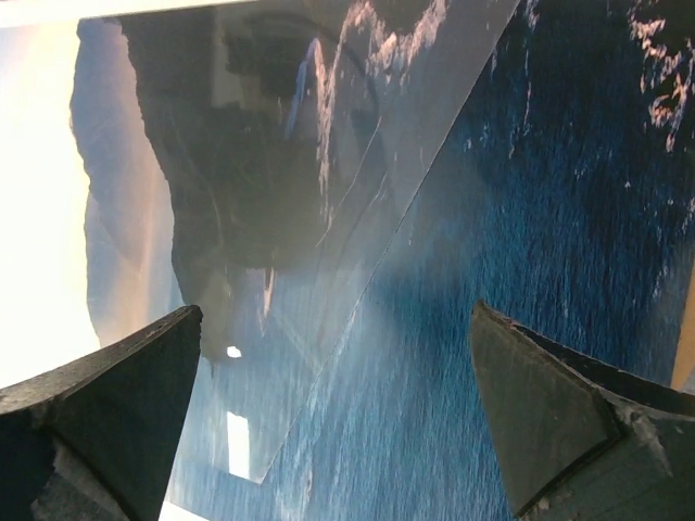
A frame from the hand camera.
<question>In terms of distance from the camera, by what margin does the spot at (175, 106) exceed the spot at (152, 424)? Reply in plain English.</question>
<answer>The spot at (175, 106) sits 132 mm further back.</answer>
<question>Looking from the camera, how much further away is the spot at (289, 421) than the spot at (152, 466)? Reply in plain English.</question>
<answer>Roughly 115 mm.</answer>
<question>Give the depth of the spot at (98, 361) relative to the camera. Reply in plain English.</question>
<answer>Maybe 95 mm.</answer>
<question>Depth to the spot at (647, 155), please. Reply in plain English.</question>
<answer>Roughly 162 mm from the viewpoint.</answer>
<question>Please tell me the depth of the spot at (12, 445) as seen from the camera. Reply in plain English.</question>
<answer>Around 62 mm.</answer>
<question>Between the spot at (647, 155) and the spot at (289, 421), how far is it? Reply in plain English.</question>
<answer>Just about 184 mm.</answer>
